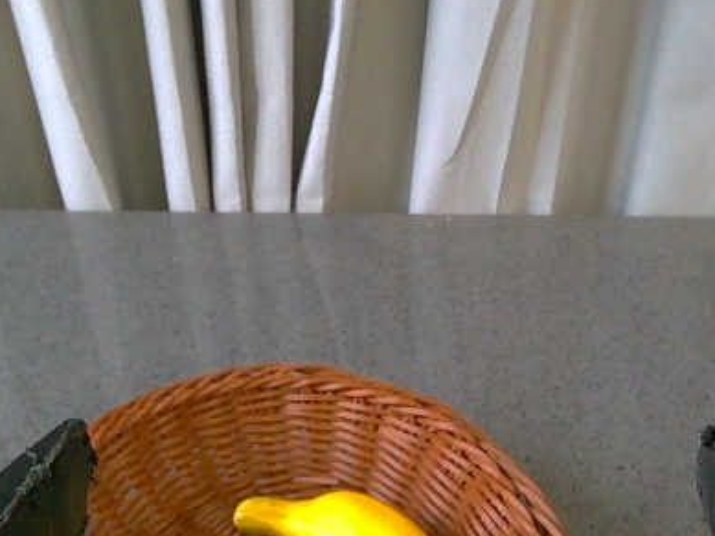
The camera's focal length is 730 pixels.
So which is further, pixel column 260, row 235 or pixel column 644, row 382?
pixel column 260, row 235
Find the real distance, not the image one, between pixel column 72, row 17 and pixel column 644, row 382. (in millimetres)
496 mm
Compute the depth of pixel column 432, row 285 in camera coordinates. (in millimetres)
551 mm
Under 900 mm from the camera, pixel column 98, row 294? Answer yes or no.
yes
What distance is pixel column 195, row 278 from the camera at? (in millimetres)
558 mm
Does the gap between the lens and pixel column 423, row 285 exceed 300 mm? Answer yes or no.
yes
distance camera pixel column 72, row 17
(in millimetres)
569 mm
